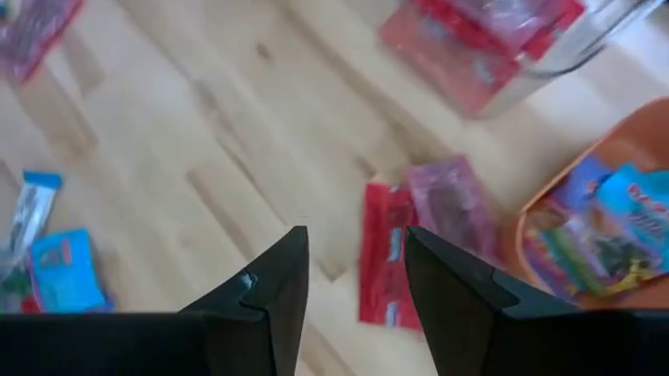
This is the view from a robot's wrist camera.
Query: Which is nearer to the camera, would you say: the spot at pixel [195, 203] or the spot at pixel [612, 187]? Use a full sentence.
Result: Of the spot at pixel [195, 203] and the spot at pixel [612, 187], the one in front from the camera's view is the spot at pixel [612, 187].
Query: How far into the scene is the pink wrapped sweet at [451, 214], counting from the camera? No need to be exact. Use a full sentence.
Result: The camera sees the pink wrapped sweet at [451, 214] at a depth of 11 inches.
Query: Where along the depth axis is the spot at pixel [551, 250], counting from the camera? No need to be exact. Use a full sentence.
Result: The spot at pixel [551, 250] has a depth from the camera of 9 inches.
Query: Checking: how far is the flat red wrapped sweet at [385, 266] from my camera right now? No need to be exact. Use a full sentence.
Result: The flat red wrapped sweet at [385, 266] is at a depth of 11 inches.
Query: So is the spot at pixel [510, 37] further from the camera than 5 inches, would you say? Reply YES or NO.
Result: YES
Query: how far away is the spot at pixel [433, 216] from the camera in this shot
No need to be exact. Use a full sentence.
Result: From the viewpoint of this photo, the spot at pixel [433, 216] is 11 inches away.
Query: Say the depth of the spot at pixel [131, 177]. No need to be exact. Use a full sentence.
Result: In this image, the depth of the spot at pixel [131, 177] is roughly 12 inches.
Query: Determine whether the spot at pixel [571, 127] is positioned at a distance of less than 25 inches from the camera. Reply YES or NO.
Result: YES
